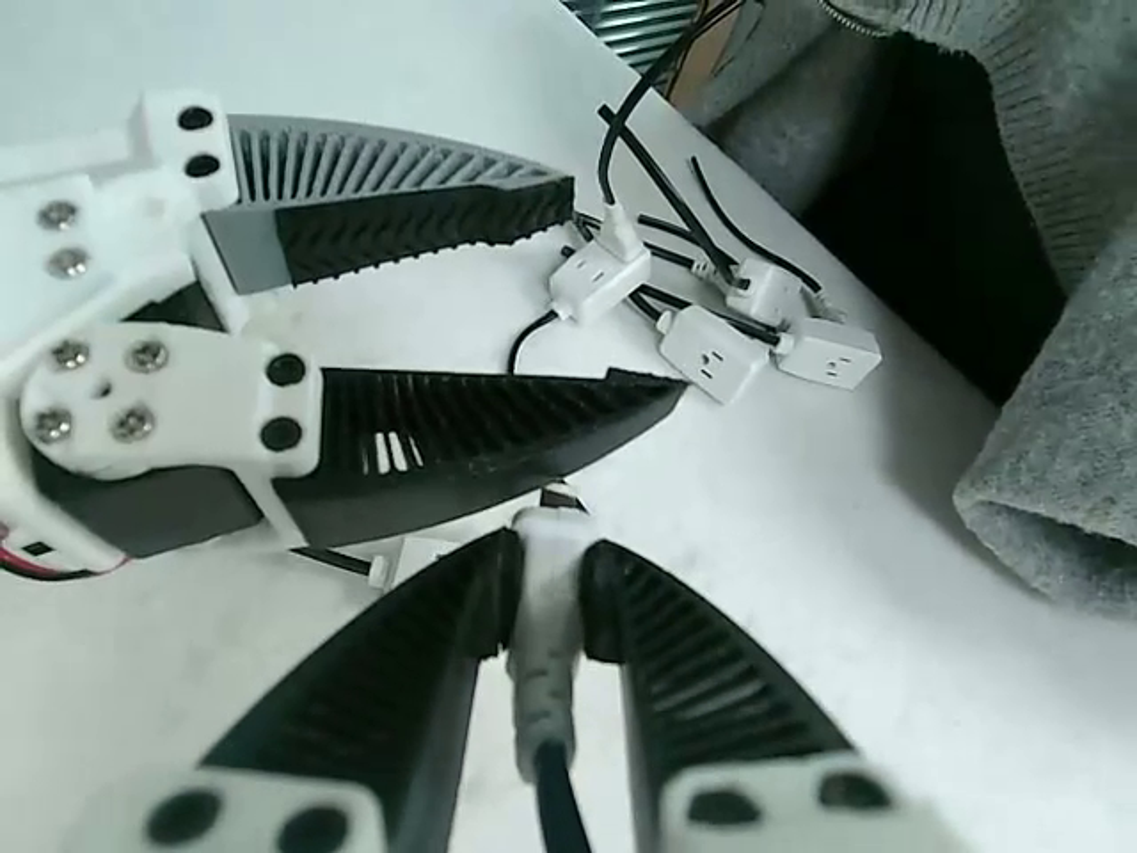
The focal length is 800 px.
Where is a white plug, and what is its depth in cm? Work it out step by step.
Location: (610, 267)
Edge pixels: (566, 317), (635, 233)
Span in the image = sqrt((635 - 566)^2 + (317 - 233)^2) = 109 px
Actual span ≈ 5.3 cm
Distance = focal length * actual span / span in the image = 800 * 5.3 / 109 = 38.9 cm
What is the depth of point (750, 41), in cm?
49.0
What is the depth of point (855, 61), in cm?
48.8
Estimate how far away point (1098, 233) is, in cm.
39.4
